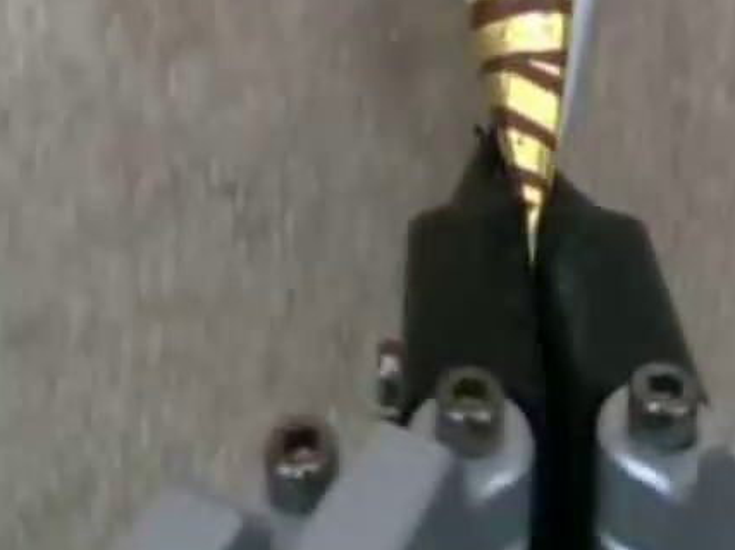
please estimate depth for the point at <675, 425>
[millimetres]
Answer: I'd say 89 mm.
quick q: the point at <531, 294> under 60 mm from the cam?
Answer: no
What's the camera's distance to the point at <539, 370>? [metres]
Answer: Approximately 0.100 m.
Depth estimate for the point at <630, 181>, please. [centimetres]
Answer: Roughly 15.0 cm.
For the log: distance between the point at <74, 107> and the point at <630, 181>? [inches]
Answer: Looks like 4.0 in.
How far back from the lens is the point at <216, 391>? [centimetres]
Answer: Depth: 14.8 cm.
